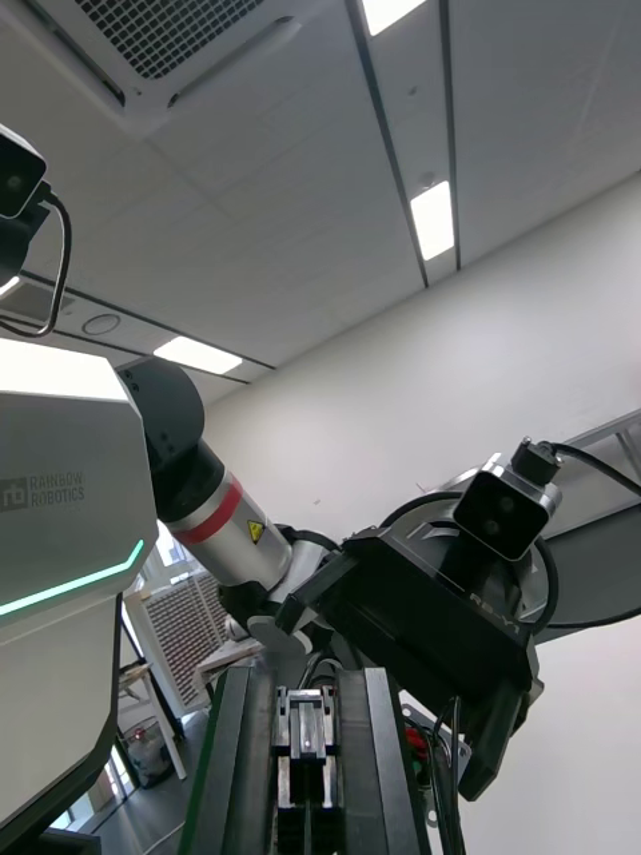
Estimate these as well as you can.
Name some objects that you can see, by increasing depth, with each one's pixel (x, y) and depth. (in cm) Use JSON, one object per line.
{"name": "white ceiling air conditioner", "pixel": [146, 63], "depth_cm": 196.7}
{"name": "rectangular ceiling light", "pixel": [381, 15], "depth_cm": 217.5}
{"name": "white ceiling air conditioner", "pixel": [30, 301], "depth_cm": 306.8}
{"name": "rectangular ceiling light", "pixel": [432, 210], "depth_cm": 385.5}
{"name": "white table", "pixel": [135, 673], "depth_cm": 390.1}
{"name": "trash bin", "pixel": [146, 746], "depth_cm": 396.1}
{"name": "rectangular ceiling light", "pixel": [187, 352], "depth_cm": 465.8}

